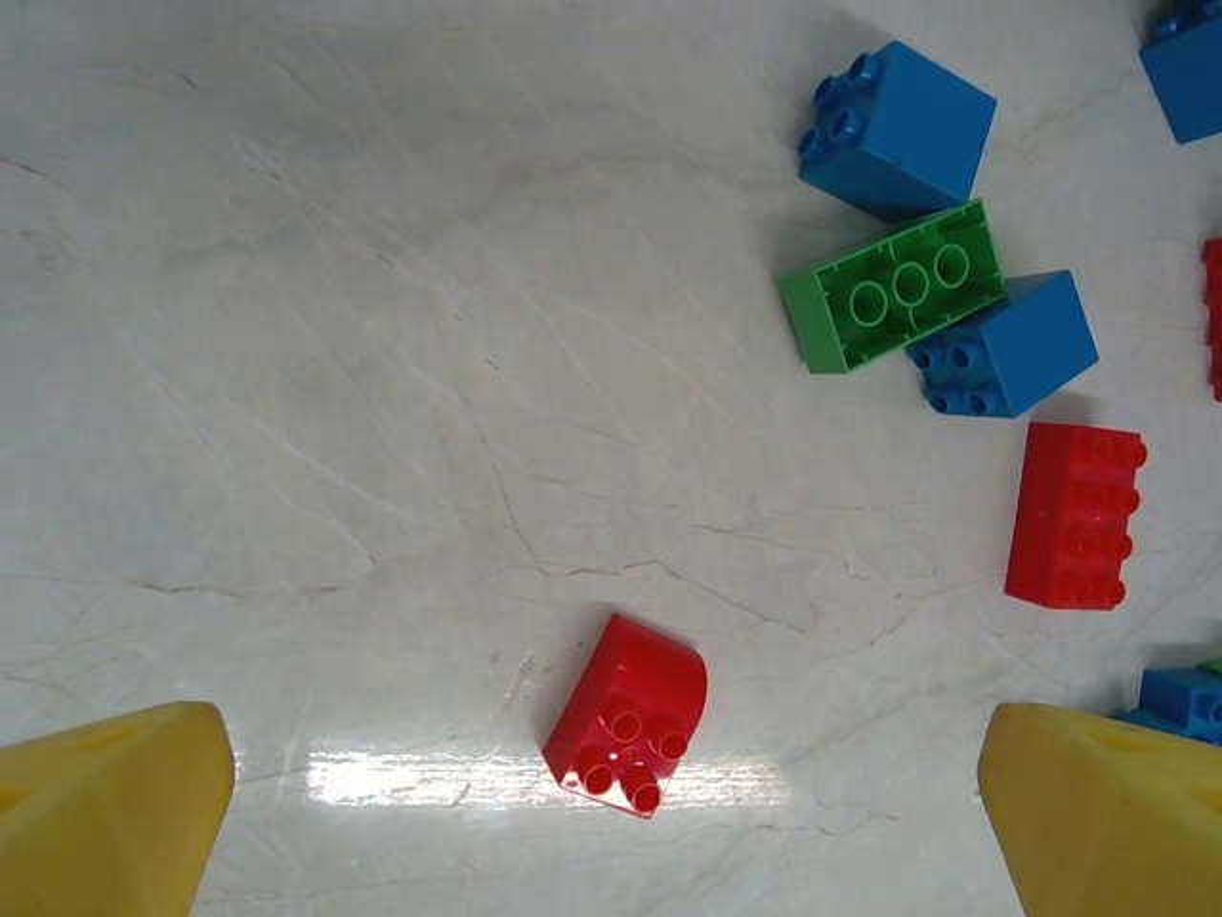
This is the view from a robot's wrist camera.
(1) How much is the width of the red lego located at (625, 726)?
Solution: 3.6cm
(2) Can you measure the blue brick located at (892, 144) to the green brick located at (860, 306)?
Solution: 4.5cm
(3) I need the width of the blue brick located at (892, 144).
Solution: 5.3cm
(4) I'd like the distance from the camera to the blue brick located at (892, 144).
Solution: 20.4cm
